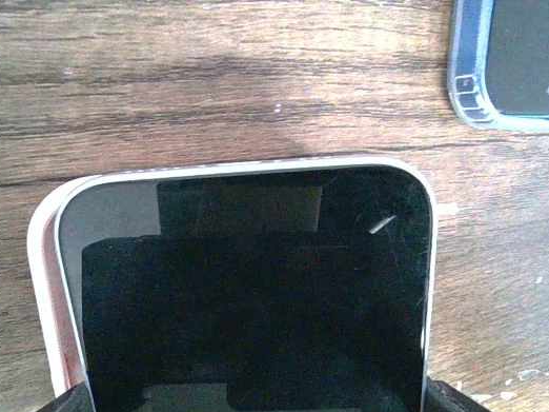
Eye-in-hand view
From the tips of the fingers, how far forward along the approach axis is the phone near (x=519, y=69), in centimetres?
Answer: 4.9
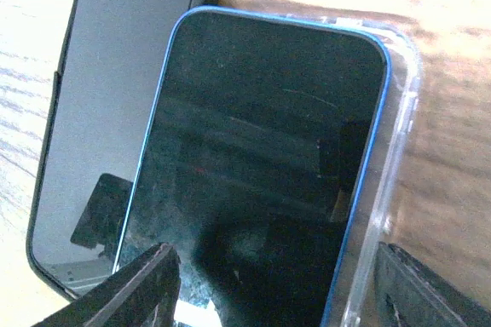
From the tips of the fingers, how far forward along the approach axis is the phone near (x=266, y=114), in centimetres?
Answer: 2.1
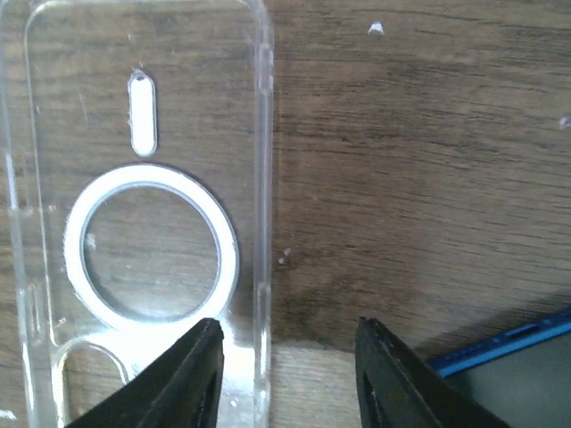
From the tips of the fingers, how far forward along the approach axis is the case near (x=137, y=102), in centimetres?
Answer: 3.2
